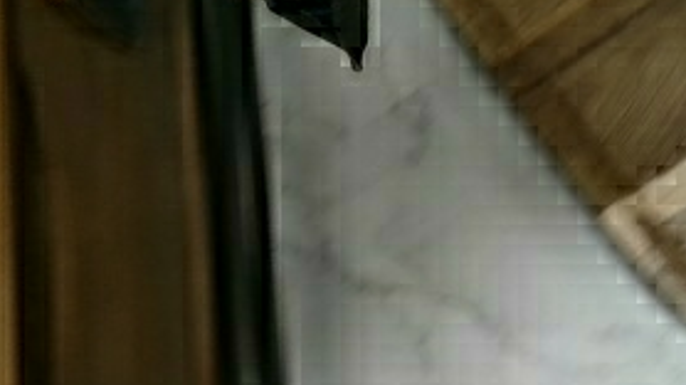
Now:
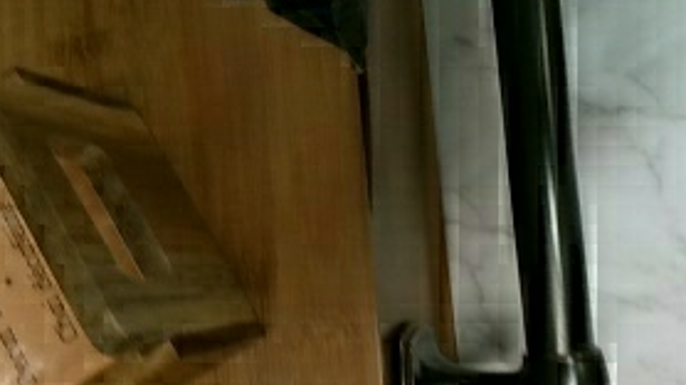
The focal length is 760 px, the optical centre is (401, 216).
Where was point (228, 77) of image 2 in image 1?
out of view
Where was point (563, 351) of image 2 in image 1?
out of view
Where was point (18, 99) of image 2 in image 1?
out of view
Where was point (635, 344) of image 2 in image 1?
out of view
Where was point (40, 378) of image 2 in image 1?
out of view
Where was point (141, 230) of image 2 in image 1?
out of view
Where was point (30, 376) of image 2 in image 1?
out of view
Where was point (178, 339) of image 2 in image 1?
out of view
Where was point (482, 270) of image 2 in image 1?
out of view
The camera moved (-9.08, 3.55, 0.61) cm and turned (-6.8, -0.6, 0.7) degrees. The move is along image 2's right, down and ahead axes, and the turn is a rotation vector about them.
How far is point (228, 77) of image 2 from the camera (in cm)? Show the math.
Match in image 1: out of view, so can't triangulate
Depth by eye ≈ 21.4 cm
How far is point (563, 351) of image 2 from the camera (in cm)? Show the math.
Match in image 1: out of view, so can't triangulate
Depth by eye ≈ 23.4 cm
